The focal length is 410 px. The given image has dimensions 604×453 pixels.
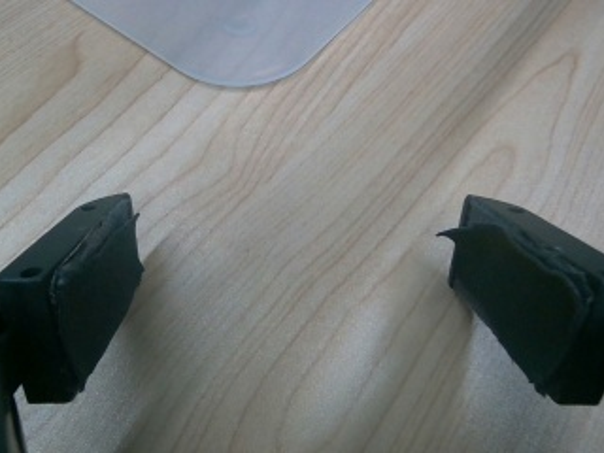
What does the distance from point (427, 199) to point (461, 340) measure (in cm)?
3.8

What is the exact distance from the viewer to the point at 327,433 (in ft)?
0.289

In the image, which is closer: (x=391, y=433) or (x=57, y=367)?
(x=57, y=367)

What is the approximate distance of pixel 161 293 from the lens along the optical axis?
0.097 metres

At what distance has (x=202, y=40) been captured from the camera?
5.22 inches

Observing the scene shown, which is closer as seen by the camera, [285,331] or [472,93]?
[285,331]

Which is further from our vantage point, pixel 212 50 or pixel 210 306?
pixel 212 50

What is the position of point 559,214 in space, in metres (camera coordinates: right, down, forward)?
(0.069, -0.003, 0.116)

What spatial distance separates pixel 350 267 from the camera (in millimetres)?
104

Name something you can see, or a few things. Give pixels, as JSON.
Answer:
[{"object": "clear box", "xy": [229, 36]}]

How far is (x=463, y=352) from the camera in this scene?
0.322 feet

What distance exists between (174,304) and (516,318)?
0.233ft

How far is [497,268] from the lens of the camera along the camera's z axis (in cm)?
7.9

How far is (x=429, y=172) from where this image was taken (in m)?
0.118

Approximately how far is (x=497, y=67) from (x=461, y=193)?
5.1cm

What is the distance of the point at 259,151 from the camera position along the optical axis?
116 mm

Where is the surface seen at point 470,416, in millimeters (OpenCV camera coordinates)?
(37, 41, 93)

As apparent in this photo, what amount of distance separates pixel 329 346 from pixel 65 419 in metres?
0.060
